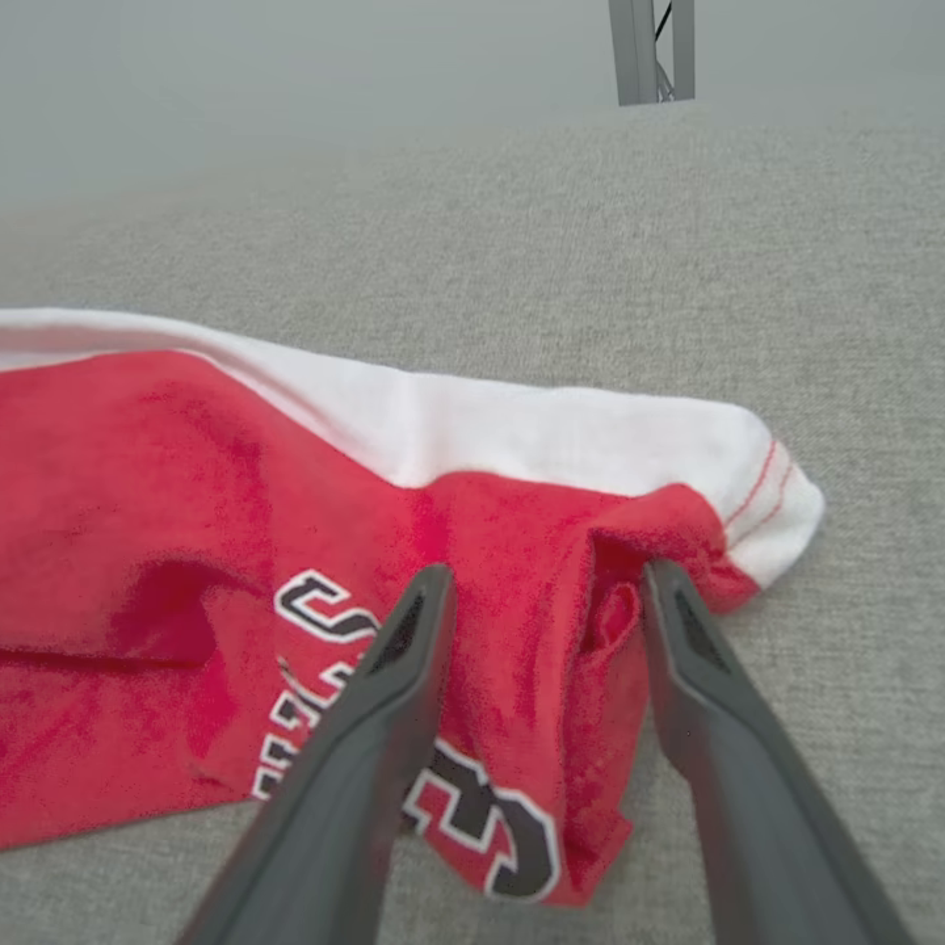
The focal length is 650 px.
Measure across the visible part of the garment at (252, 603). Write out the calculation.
Real size ~ 9.6 cm
Edge pixels: (244, 796), (265, 343)
Apparent size = sqrt((265 - 244)**2 + (796 - 343)**2) = 453 px
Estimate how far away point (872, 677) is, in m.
0.11
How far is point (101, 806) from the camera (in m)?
0.13
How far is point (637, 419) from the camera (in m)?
0.13
